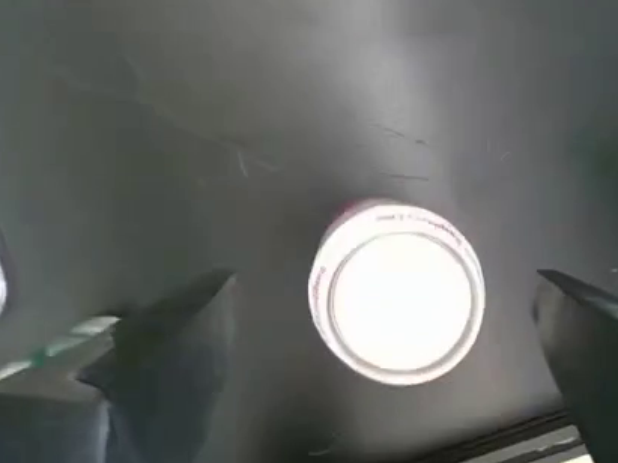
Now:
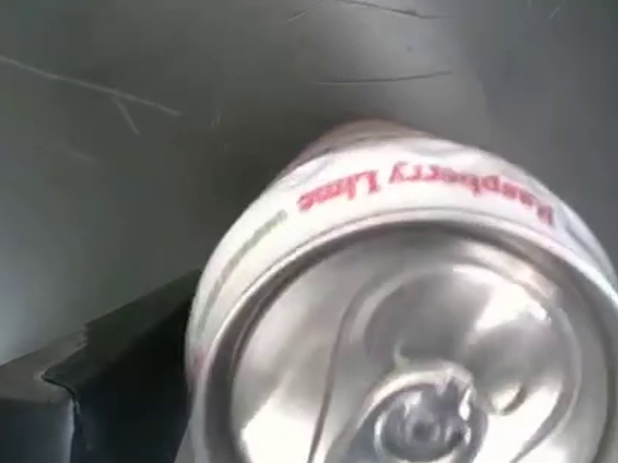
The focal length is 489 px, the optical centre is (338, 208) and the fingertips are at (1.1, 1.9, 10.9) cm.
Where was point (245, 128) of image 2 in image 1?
[312, 188]
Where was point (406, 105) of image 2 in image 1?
[410, 193]
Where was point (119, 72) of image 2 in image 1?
[248, 140]
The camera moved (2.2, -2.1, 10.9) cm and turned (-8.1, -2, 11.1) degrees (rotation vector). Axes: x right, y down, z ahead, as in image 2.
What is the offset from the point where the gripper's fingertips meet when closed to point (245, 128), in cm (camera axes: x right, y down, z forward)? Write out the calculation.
In image 1: (312, 188)
Lens distortion: small
Without the rotation = (312, 188) rotated by (8.1, 2, -11.1) degrees = (319, 122)
Parallax in x = 319 - 245 = 74 px
Pixels from centre = 319 - 338 = -19 px
Depth = (focal length * move right - pixels from centre * move ahead) / parallax = (489 * 2.2 - (-19) * 10.9) / 74 = (1075.8 - (-207.1)) / 74 = 1282.9 / 74 = 17.3 cm
Right of the camera = (x - centre x) * depth / focal length = (245 - 338) * 17.3 / 489 = -3.3 cm
Down from the camera = (y - centre y) * depth / focal length = (128 - 208) * 17.3 / 489 = -2.8 cm
Offset = (right, down, depth) - fingertips = (-3.3, -2.8, 17.3) - (1.1, 1.9, 10.9) = (-4.4, -4.7, 6.4) cm
Between the fingers? no
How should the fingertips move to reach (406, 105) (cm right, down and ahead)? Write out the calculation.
In image 1: (410, 193)
Lens distortion: small
Without the rotation = (410, 193) rotated by (8.1, 2, -11.1) degrees = (418, 107)
Parallax in x = 418 - 406 = 12 px
Pixels from centre = 418 - 338 = 80 px
Depth = (focal length * move right - pixels from centre * move ahead) / parallax = (489 * 2.2 - 80 * 10.9) / 12 = (1075.8 - 872) / 12 = 203.8 / 12 = 17.0 cm
Right of the camera = (x - centre x) * depth / focal length = (406 - 338) * 17.0 / 489 = 2.4 cm
Down from the camera = (y - centre y) * depth / focal length = (105 - 208) * 17.0 / 489 = -3.6 cm
Offset = (right, down, depth) - fingertips = (2.4, -3.6, 17.0) - (1.1, 1.9, 10.9) = (1.3, -5.5, 6.1) cm
Between the fingers? no
